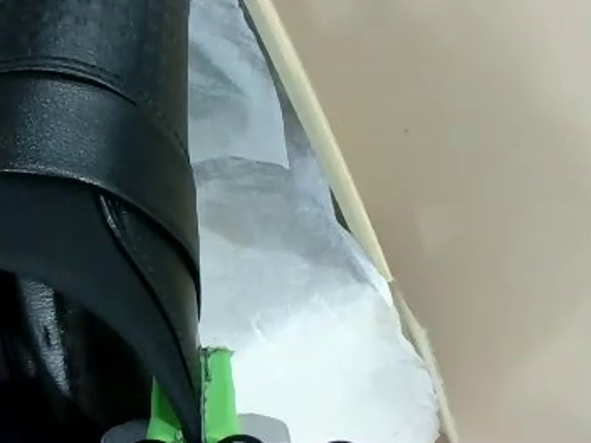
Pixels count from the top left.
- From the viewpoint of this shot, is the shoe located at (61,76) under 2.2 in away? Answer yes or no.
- No
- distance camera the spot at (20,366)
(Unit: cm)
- It's about 12.9 cm away.
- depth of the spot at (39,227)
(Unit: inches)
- That's 3.8 in.
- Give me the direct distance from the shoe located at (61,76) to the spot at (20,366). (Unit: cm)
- It comes to 6.8 cm.
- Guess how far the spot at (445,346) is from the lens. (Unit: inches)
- Depth: 16.3 in.
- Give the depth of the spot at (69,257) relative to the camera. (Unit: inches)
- That's 3.9 in.
